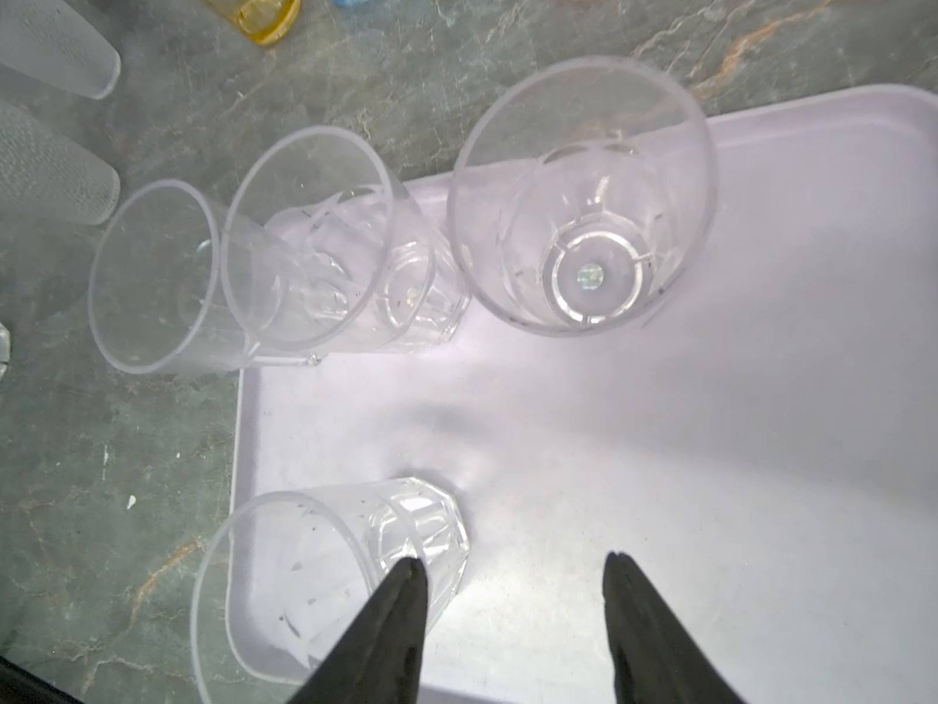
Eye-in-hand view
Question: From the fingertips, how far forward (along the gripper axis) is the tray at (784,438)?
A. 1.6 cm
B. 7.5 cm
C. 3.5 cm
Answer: B

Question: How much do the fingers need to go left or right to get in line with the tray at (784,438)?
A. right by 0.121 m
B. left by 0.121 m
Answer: A

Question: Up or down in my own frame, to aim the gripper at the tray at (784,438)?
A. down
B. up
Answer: A

